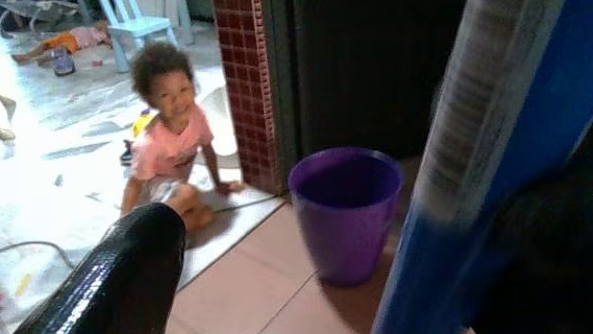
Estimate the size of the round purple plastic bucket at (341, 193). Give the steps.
Physical size: about 33.0 cm
Edge pixels: (318, 274), (355, 148)
Size in pixels = sqrt((355 - 318)^2 + (274 - 148)^2) = 131 px
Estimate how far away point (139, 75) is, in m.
1.099
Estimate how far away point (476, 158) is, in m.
0.065
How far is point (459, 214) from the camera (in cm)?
7.1
